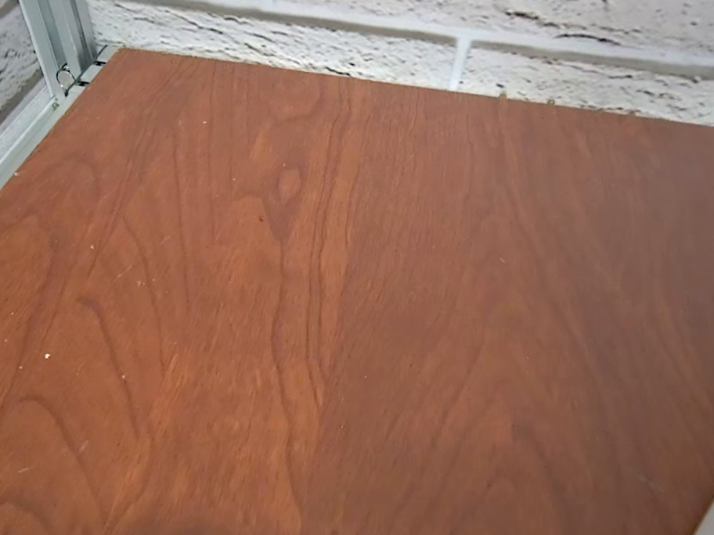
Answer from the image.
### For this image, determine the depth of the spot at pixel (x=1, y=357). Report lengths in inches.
Around 8.3 in

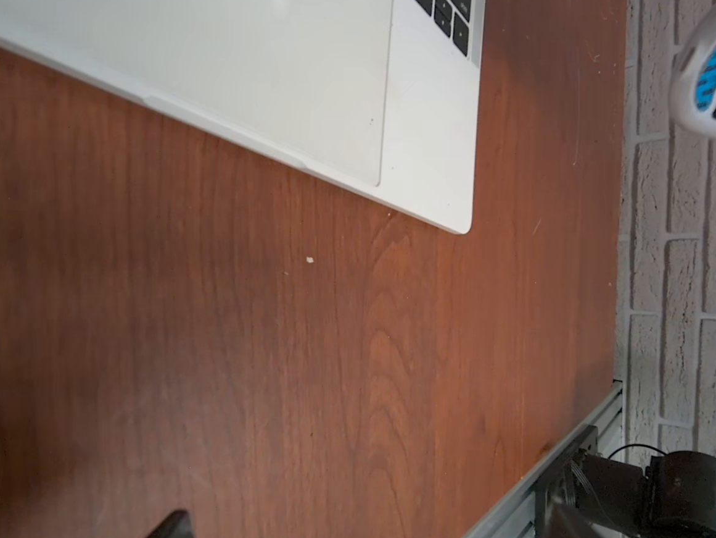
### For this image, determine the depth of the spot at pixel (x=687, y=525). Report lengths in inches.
Around 13.1 in

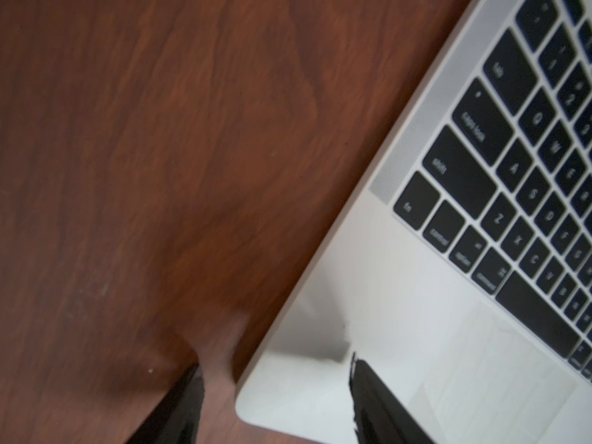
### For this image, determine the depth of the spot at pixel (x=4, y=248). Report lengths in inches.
Around 2.6 in

